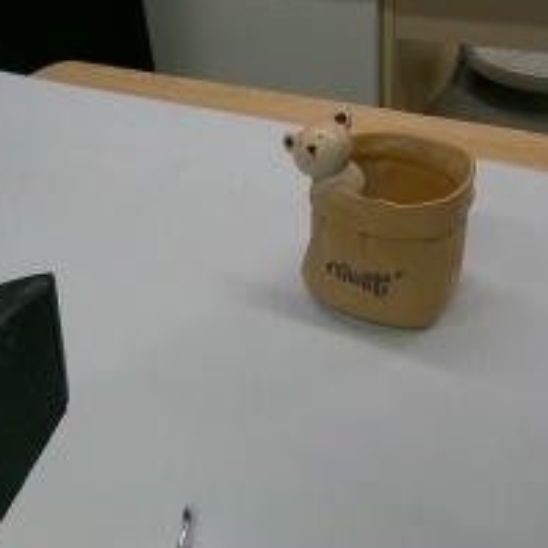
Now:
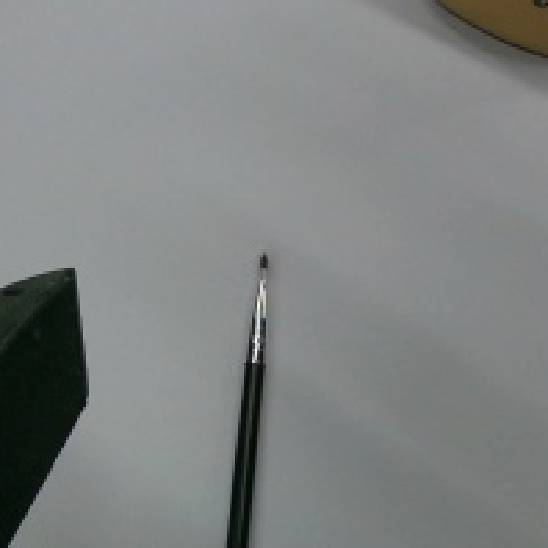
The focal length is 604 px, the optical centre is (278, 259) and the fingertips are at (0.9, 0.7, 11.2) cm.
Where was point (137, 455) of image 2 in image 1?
out of view
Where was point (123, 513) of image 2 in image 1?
out of view
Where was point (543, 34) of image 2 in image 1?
[391, 314]
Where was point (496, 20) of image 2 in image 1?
[359, 309]
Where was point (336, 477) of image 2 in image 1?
out of view
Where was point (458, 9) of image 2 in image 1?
[334, 305]
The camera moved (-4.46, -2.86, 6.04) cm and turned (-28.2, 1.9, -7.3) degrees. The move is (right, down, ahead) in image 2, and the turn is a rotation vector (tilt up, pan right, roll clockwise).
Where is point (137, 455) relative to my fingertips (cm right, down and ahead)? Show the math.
In image 1: out of view, so can't triangulate
Depth ≈ 16.8 cm
Right of the camera = (x - centre x) × depth / focal length = (137 - 278) × 16.8 / 604 = -3.9 cm
Down from the camera = (y - centre y) × depth / focal length = (455 - 259) × 16.8 / 604 = 5.5 cm
From the fingertips = (right, down, depth) - fingertips = (-3.9, 5.5, 16.8) - (0.9, 0.7, 11.2) = (-4.8, 4.8, 5.6) cm
Would closing now pinch that exact spot? no
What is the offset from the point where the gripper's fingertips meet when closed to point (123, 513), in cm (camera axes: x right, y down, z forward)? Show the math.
In image 1: out of view, so can't triangulate
Depth ≈ 16.2 cm
Right of the camera = (x - centre x) × depth / focal length = (123 - 278) × 16.2 / 604 = -4.2 cm
Down from the camera = (y - centre y) × depth / focal length = (513 - 259) × 16.2 / 604 = 6.8 cm
From the fingertips = (right, down, depth) - fingertips = (-4.2, 6.8, 16.2) - (0.9, 0.7, 11.2) = (-5.1, 6.1, 5.0) cm
Would closing now pinch that exact spot? no
